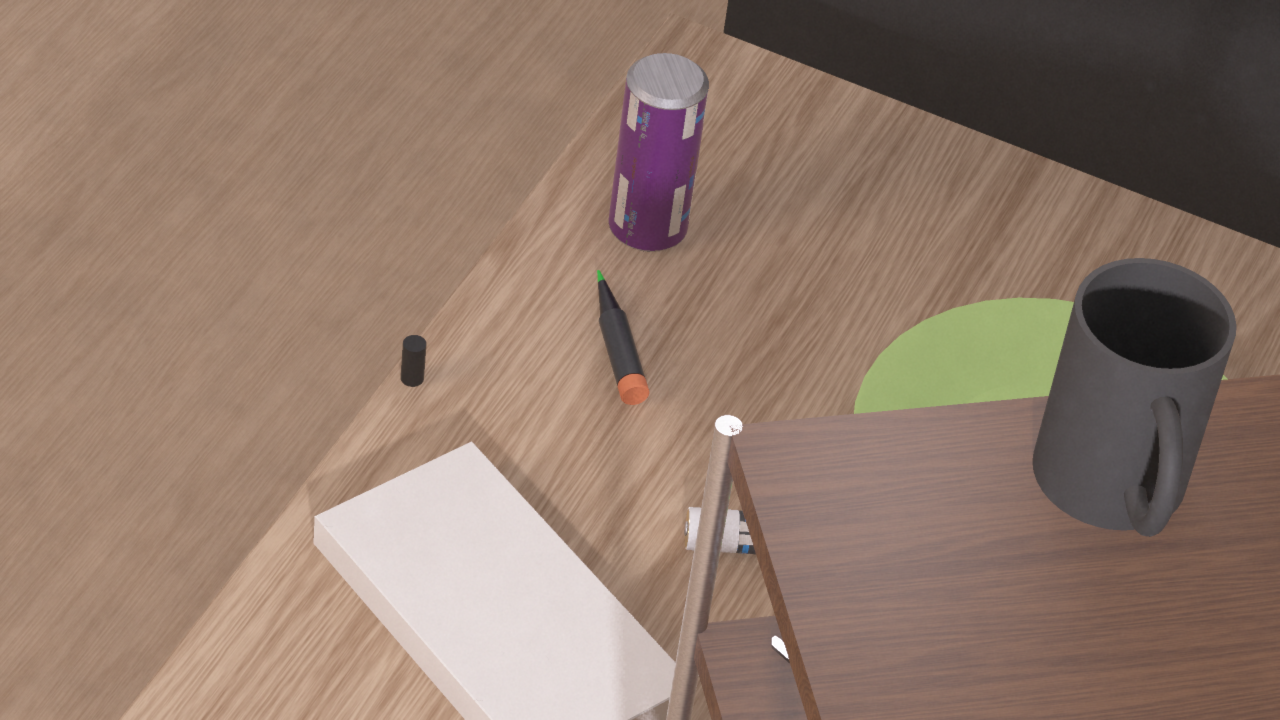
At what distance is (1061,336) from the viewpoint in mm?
2160

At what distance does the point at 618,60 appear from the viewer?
3.280 meters

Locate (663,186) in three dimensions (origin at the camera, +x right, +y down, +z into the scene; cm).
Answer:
(1.5, -11.2, 215.2)

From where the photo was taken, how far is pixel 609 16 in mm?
3326

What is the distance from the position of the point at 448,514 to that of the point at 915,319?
37.2 cm

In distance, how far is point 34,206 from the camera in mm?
3057

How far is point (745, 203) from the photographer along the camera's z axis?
2.242 meters

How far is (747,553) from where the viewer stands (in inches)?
79.33

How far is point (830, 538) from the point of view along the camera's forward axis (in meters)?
1.452

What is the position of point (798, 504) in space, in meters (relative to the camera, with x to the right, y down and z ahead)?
(0.070, 0.064, 1.464)

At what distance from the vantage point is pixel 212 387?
9.582 feet

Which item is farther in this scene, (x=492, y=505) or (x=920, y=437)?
(x=492, y=505)

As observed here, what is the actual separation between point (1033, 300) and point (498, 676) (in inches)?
18.92

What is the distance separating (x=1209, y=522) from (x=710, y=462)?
225 millimetres

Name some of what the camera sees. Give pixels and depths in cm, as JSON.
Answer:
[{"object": "marker", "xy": [621, 347], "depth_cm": 211.0}, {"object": "box", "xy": [493, 598], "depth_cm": 194.5}]

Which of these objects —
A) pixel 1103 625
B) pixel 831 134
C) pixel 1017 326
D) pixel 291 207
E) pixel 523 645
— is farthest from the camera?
pixel 291 207

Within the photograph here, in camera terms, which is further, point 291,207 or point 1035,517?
point 291,207

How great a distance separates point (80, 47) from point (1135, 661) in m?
1.994
